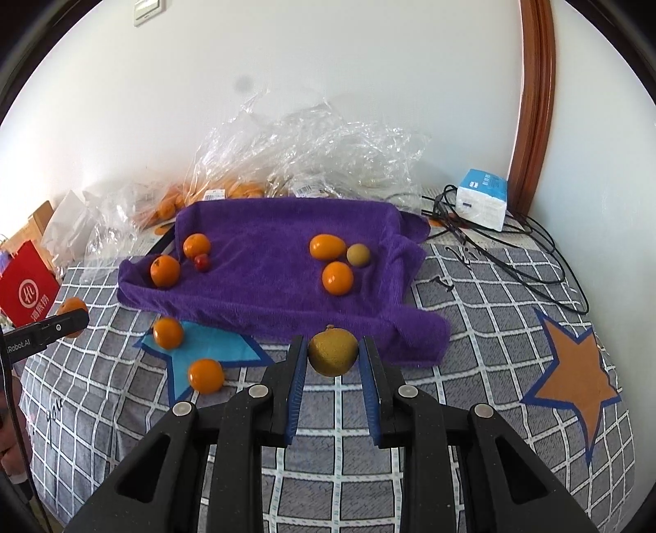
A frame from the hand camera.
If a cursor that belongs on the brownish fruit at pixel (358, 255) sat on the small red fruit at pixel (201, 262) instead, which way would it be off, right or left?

Left

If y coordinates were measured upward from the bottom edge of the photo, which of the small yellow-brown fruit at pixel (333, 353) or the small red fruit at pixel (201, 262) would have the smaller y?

The small yellow-brown fruit

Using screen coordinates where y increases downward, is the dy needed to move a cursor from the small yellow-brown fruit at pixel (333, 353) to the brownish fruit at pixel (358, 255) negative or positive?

Negative

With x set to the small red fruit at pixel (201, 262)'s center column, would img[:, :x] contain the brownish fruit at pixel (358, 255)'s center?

No

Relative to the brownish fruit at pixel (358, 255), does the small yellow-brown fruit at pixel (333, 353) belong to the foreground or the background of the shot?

The foreground

